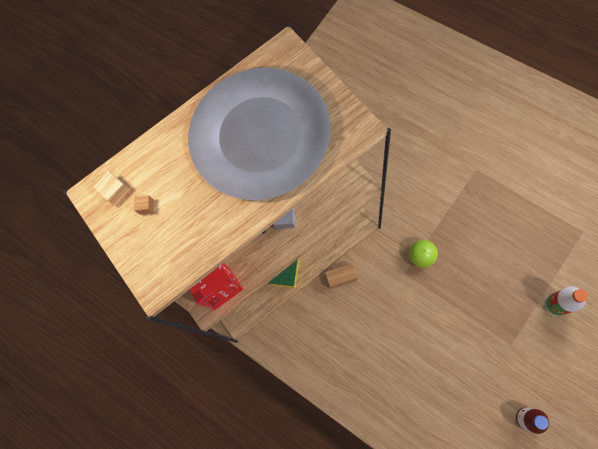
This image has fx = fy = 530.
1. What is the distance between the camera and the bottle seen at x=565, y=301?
around 126.7 centimeters
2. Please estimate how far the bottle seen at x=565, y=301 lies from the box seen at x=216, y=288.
around 83.3 centimeters
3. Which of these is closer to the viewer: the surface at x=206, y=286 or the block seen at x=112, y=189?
the block seen at x=112, y=189
